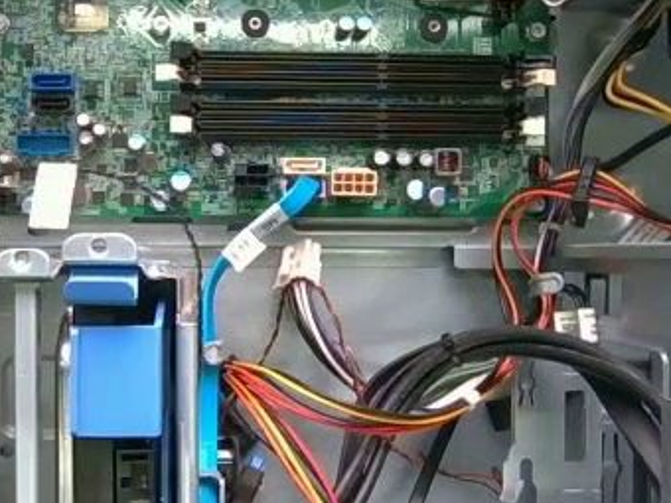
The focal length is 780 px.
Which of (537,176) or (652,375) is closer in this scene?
(652,375)

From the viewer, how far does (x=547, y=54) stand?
34.1 cm

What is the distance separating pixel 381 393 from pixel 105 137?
15.1 centimetres

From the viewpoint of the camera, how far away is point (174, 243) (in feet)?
1.07

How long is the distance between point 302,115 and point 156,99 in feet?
0.20

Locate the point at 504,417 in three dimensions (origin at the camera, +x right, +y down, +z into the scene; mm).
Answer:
(72, 72, 346)

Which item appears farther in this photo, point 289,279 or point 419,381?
point 289,279

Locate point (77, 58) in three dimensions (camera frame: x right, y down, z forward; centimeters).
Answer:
(-10.6, -8.0, 31.3)

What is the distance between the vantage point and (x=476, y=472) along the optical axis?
0.35m

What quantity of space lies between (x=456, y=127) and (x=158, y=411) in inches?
7.73

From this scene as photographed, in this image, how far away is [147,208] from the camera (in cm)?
31.6

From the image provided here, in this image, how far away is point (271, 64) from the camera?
320 millimetres

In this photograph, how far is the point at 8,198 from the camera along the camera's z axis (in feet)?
0.99

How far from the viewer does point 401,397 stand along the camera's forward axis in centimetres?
29.0

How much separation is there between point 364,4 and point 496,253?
117 millimetres

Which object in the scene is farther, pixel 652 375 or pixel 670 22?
pixel 670 22

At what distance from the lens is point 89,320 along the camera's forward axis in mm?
182
